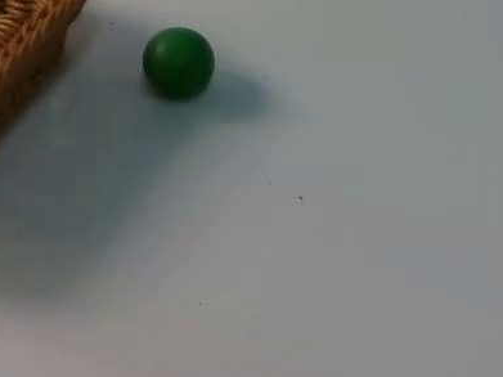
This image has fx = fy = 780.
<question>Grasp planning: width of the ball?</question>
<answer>Around 4.5 centimeters.</answer>
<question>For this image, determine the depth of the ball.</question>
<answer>Around 48.0 centimeters.</answer>
